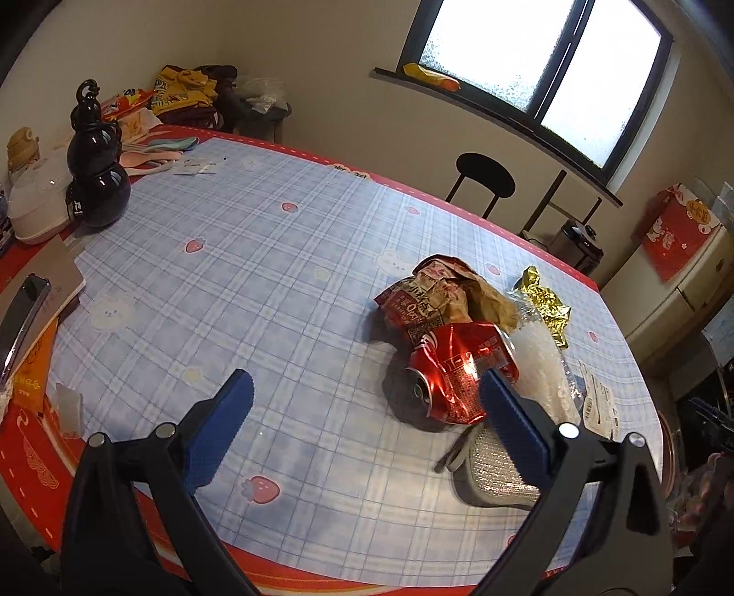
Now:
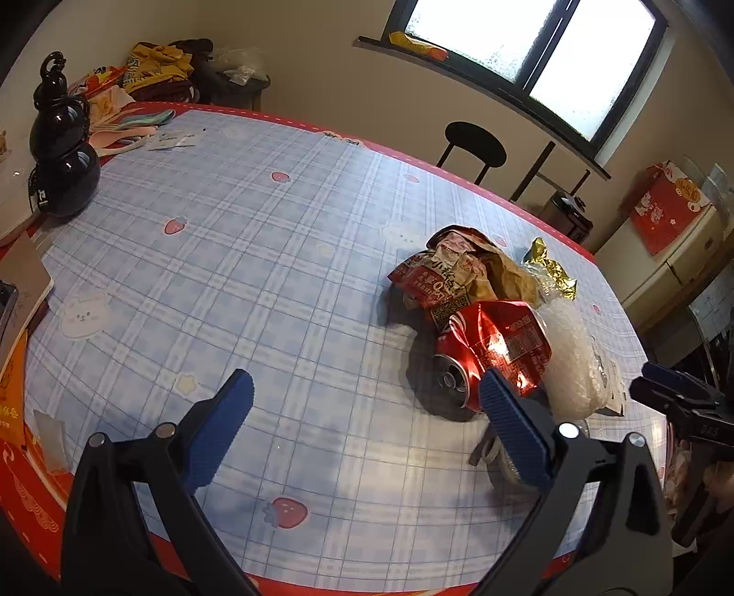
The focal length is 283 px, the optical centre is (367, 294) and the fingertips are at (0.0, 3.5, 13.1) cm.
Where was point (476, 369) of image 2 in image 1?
[440, 383]
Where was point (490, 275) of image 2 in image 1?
[469, 300]
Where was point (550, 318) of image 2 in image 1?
[518, 340]
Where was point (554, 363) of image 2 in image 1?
[522, 382]
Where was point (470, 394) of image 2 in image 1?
[434, 405]
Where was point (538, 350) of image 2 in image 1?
[505, 369]
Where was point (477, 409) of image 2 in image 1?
[442, 419]
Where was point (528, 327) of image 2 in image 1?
[495, 347]
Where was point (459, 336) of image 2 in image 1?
[428, 352]
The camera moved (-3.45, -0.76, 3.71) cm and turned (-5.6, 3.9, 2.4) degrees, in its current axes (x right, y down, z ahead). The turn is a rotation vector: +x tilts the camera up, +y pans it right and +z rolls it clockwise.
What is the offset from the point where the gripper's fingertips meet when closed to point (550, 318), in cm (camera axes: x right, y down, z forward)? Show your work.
Match in image 1: (518, 340)
Lens distortion: too large to triangulate
Depth by eye ≈ 21.3 cm
Right of the camera ≈ 16.3 cm
Down from the camera ≈ 2.2 cm
Offset = (right, down, depth) - fingertips = (16.3, 2.2, 21.3) - (0.0, 3.5, 13.1) = (16.3, -1.3, 8.2) cm
Between the fingers? no
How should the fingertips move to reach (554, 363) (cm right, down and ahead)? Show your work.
Match in image 1: (522, 382)
Lens distortion: too large to triangulate
Depth by eye ≈ 20.0 cm
Right of the camera ≈ 16.2 cm
Down from the camera ≈ 6.0 cm
Offset = (right, down, depth) - fingertips = (16.2, 6.0, 20.0) - (0.0, 3.5, 13.1) = (16.2, 2.5, 6.9) cm
Between the fingers? no
